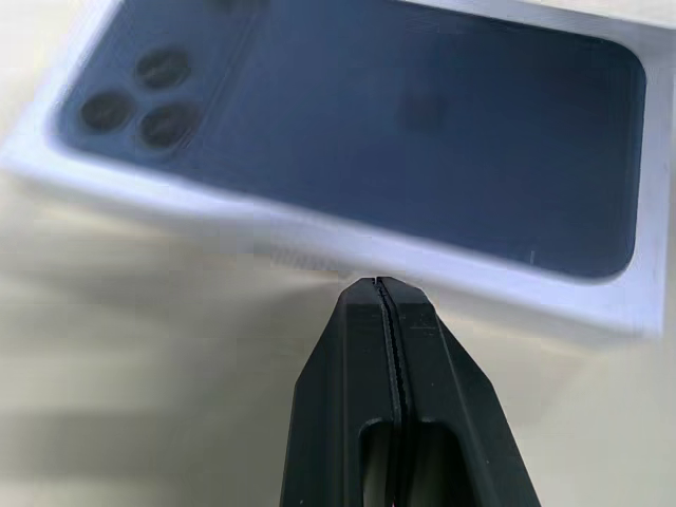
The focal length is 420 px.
For point (152, 205) and point (377, 304), which is farther from the camera? Answer: point (152, 205)
Please give distance of point (273, 86) from point (335, 245). I need it in cm. Don't use digits. Answer: five centimetres
Which object has the greater depth, point (394, 370) or point (656, 236)? Answer: point (656, 236)
Quick check: how far is point (456, 275) from point (656, 236)? I need it in cm. Don't use digits. Answer: five centimetres
At what distance from the camera does point (335, 245) appear? I need it in cm. Don't use digits. Answer: nine centimetres
